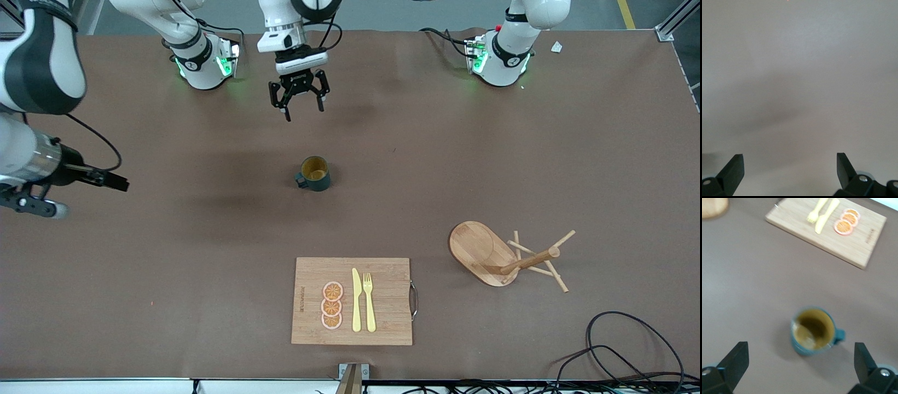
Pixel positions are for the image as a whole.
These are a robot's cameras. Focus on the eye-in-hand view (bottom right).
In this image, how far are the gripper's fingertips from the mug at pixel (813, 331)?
Roughly 25.0 centimetres.
